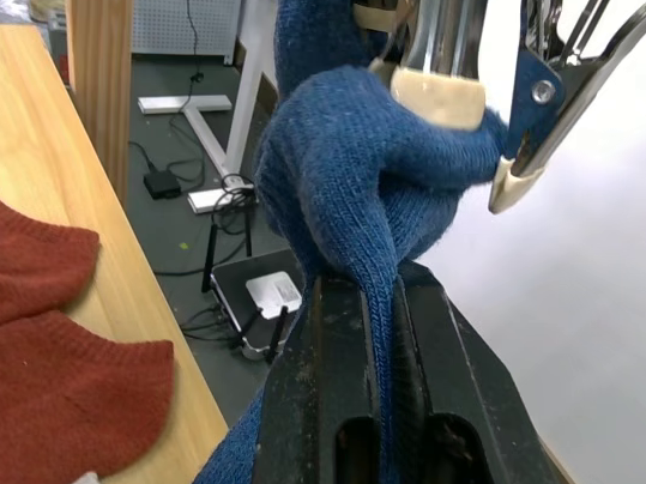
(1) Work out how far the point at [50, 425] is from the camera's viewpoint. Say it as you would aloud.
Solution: Two hundred twenty millimetres
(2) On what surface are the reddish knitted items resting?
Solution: On a light wooden tabletop
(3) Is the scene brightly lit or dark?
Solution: Brightly lit
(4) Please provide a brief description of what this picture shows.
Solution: A black gripper holds a blue knitted item near metal clips with cream-coloured tips, beside a wooden table bearing reddish knitted items, with cables and electronic equipment on the grey floor below.
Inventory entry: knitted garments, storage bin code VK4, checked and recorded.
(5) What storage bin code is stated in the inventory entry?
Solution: VK4
